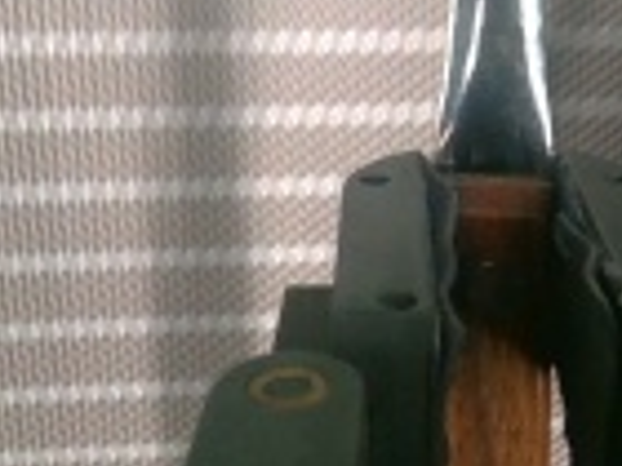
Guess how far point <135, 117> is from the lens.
Its depth is about 6.7 in.

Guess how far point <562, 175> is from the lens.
Its depth is about 4.1 in.

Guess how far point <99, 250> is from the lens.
Its depth is about 7.1 in.

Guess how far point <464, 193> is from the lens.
Its depth is about 3.8 in.

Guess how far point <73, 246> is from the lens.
Its depth is about 7.0 in.

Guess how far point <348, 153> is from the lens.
Its depth is about 6.9 in.

